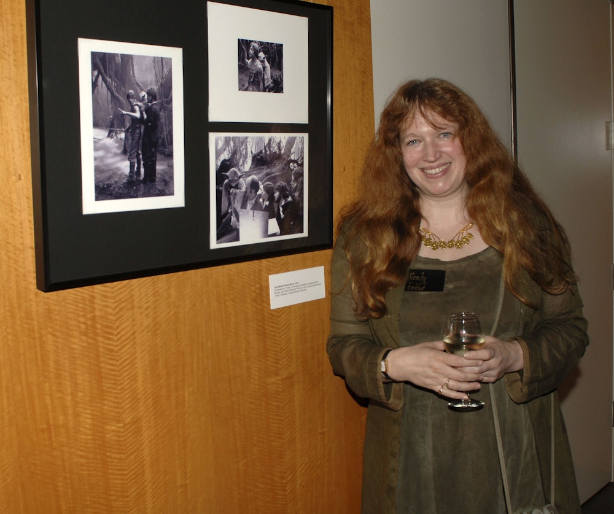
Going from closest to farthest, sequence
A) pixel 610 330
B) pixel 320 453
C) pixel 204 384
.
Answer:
pixel 204 384
pixel 320 453
pixel 610 330

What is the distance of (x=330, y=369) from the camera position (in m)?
2.25

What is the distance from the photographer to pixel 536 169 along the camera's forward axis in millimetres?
3129

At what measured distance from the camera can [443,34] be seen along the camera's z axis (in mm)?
2578

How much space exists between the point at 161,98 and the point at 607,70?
3001 mm

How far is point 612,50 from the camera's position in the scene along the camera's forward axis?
12.1 ft

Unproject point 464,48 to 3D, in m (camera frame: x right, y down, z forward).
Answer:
(0.65, -0.86, 2.71)

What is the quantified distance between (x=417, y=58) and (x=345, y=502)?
64.7 inches

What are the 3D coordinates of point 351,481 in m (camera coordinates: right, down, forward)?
(0.16, 0.80, 2.36)

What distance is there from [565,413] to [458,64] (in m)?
1.97

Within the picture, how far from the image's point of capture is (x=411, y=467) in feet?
6.70

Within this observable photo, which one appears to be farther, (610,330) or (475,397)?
(610,330)

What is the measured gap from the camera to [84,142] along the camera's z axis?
1.47 meters

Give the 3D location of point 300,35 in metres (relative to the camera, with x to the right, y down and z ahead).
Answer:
(-0.02, -0.65, 1.94)

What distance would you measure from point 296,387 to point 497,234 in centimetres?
80

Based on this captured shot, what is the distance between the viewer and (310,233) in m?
2.09

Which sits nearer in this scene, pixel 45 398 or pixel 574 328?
pixel 45 398

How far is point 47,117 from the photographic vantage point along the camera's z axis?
1411mm

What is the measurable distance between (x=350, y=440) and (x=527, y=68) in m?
1.90

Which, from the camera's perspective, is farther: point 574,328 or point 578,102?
point 578,102

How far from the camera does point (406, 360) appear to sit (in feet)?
6.27

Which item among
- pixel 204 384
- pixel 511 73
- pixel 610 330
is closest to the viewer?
pixel 204 384

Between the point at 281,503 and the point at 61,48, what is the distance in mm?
1501
